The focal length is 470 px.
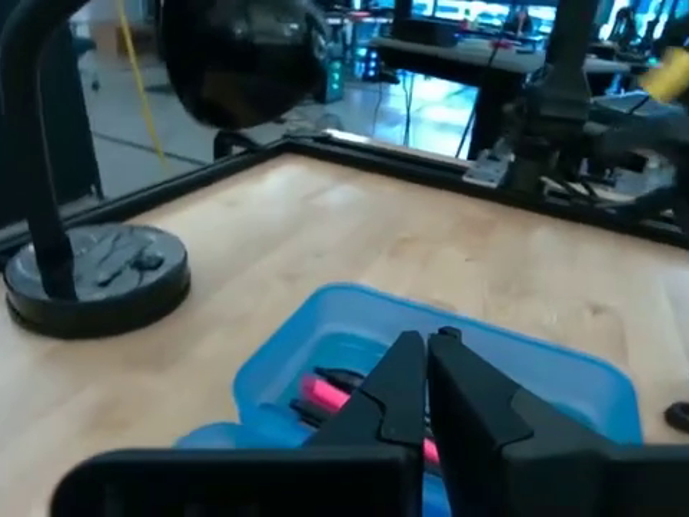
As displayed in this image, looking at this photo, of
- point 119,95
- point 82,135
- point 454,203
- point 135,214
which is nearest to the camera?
point 135,214

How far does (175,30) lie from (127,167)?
3.377m

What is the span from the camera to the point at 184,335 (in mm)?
364

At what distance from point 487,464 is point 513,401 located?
1.0 centimetres

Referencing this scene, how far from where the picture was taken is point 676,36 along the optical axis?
0.308 m

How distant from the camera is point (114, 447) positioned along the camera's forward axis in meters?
0.272

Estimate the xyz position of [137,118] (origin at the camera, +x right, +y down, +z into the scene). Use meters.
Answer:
(-1.727, -1.171, 4.015)

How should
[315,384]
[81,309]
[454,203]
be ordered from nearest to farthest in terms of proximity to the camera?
[315,384], [81,309], [454,203]

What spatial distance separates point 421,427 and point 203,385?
0.929 feet

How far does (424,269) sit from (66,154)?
312.3 centimetres

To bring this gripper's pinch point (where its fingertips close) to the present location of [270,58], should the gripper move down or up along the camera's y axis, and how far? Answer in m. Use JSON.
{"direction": "up", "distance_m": 0.162}

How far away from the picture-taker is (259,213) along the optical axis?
1.901 ft

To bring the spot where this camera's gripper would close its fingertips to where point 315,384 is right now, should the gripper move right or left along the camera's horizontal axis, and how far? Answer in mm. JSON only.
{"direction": "left", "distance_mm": 37}

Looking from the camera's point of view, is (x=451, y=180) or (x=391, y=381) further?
(x=451, y=180)

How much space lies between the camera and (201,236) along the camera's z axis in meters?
0.512

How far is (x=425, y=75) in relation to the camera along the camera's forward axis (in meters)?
1.335

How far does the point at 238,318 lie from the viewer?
1.270 ft

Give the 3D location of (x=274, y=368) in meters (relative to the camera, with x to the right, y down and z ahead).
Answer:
(-0.045, 0.071, 0.305)

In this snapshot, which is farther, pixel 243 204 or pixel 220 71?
pixel 243 204

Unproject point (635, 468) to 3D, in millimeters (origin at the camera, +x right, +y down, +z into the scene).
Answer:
(22, 16, 34)

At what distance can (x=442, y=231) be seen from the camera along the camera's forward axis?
0.574 metres

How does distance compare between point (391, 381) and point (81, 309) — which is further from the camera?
point (81, 309)

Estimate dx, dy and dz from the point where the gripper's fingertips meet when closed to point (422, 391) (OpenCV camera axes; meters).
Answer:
(-0.005, 0.001, -0.034)

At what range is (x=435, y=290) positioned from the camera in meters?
0.448

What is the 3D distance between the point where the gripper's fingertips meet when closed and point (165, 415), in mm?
238

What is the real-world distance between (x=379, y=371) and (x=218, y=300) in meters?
0.345

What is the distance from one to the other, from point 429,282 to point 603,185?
0.409 meters
